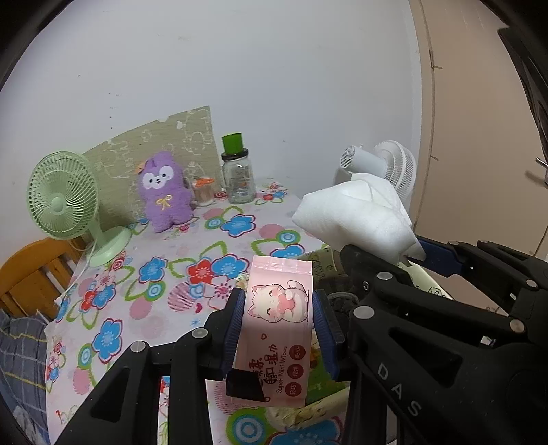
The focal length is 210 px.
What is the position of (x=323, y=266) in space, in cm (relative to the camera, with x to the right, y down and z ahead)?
(5.5, 3.1, 24.2)

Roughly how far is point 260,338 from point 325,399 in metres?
0.075

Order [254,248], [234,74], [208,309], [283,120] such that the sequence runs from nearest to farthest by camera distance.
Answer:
[208,309]
[254,248]
[234,74]
[283,120]

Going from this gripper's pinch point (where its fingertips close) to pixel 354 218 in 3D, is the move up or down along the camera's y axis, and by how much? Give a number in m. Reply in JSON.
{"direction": "up", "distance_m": 0.046}

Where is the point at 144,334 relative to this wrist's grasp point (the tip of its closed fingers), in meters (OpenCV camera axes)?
(-0.210, 0.117, 0.131)

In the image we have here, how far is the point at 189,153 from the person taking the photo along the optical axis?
0.558 m

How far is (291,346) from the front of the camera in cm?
10.2

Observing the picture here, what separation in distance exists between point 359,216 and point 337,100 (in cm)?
75.6

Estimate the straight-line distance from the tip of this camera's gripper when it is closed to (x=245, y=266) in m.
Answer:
0.246

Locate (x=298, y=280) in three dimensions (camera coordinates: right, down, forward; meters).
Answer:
(0.014, 0.025, 0.128)

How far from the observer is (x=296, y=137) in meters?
0.668

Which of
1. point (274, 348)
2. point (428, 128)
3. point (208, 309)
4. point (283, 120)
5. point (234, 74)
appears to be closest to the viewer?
point (274, 348)

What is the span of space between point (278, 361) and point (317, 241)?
0.325 meters

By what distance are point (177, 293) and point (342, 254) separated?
30.7cm

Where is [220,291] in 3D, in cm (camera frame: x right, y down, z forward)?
(-9.1, 8.5, 32.7)

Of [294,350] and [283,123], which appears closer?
[294,350]

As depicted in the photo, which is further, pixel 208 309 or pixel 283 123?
pixel 283 123

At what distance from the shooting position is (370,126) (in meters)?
0.751

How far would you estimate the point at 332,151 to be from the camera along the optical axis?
29.65 inches

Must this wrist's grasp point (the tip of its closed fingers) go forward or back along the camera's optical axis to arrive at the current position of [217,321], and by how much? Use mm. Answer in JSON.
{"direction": "back", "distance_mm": 45}

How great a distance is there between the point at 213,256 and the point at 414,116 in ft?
3.744

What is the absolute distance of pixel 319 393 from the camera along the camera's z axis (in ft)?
0.527

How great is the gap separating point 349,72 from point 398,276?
33.58 inches

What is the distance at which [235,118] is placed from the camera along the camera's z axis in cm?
55.8

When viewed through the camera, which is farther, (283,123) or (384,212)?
(283,123)

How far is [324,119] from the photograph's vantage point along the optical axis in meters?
0.665

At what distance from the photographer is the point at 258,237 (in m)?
0.432
